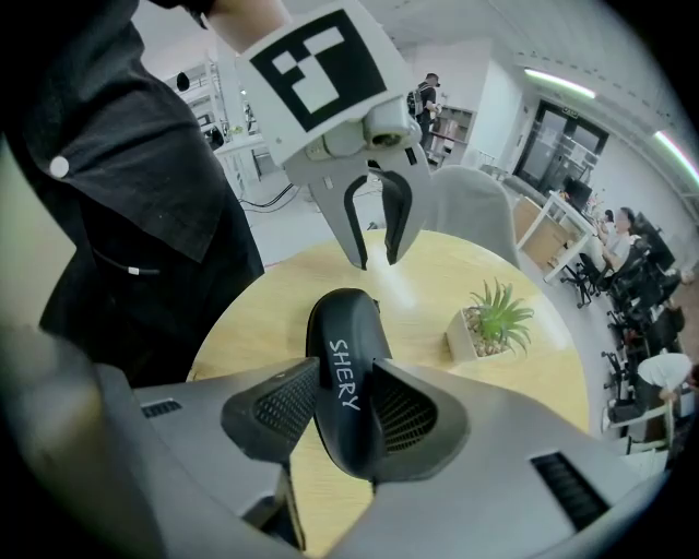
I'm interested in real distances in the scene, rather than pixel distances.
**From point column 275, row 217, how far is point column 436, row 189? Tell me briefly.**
About 164.1 cm.

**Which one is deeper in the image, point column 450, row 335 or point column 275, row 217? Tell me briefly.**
The farther one is point column 275, row 217.

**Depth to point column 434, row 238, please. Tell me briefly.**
About 27.8 cm from the camera.

